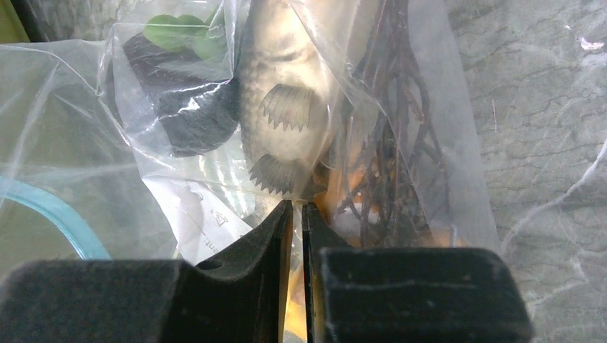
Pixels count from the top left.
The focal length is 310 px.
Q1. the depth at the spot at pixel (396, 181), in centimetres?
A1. 14.2

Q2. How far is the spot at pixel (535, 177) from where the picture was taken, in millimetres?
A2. 122

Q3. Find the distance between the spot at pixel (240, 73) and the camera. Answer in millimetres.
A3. 132

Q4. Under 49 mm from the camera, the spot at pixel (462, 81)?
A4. no

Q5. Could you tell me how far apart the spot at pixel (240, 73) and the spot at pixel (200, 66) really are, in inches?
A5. 1.2

